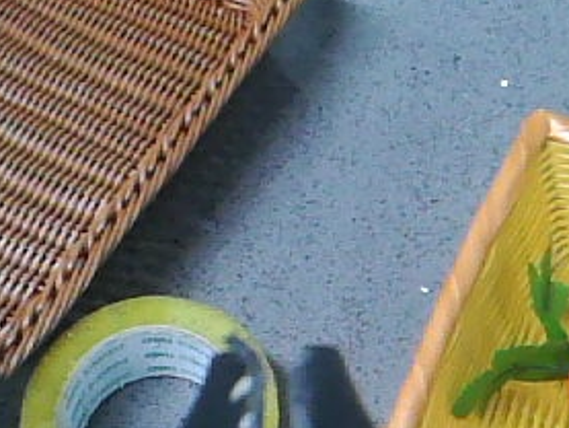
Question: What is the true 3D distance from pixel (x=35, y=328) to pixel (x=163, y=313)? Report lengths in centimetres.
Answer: About 5.8cm

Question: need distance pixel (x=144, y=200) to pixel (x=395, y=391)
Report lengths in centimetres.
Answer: About 15.0cm

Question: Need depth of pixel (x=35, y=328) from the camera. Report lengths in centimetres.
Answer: About 43.1cm

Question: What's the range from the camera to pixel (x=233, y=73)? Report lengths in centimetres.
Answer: About 51.1cm

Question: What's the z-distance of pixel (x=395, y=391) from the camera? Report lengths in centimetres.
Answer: About 48.7cm

